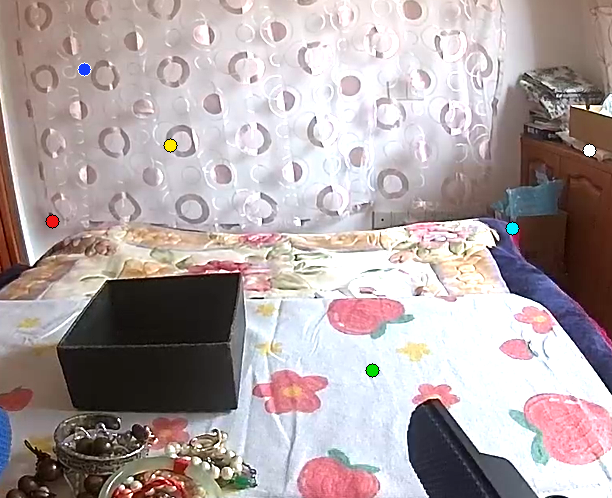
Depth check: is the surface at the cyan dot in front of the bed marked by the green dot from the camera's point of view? nope
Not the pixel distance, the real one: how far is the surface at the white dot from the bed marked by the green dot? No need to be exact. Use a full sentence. The surface at the white dot and the bed marked by the green dot are 1.7 m apart.
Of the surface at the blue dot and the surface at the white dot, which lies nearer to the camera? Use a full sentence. In the comparison between the surface at the blue dot and the surface at the white dot, the closer to the camera is the surface at the white dot.
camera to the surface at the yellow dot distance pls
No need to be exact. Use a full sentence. The scene depth at the surface at the yellow dot is 2.1 m.
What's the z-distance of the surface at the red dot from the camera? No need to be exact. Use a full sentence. The surface at the red dot sits 2.2 m from the camera.
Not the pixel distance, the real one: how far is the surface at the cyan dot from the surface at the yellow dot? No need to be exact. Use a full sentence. The surface at the yellow dot lies at a distance from the surface at the cyan dot of about 1.5 m.
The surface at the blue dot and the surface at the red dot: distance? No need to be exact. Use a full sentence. The estimated distance from the surface at the red dot to the surface at the blue dot is 0.8 m.
